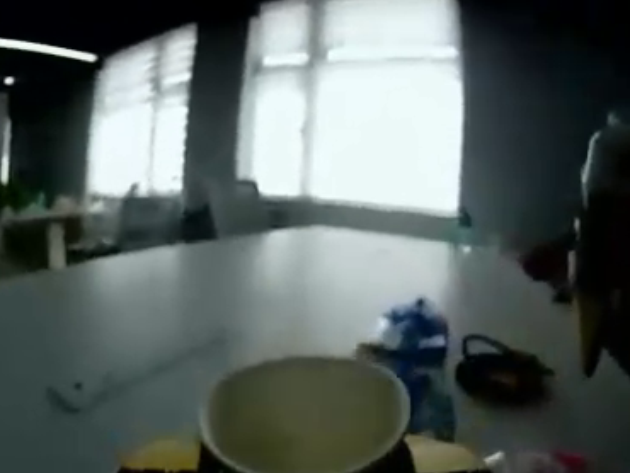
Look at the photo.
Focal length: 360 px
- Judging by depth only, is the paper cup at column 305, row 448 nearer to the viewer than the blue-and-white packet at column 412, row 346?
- yes
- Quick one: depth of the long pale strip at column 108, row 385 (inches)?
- roughly 11 inches
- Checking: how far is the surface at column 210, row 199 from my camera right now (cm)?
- roughly 145 centimeters
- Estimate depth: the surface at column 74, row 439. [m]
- roughly 0.20 meters
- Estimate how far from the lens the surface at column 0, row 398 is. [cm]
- roughly 21 centimeters
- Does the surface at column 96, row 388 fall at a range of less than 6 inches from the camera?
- no
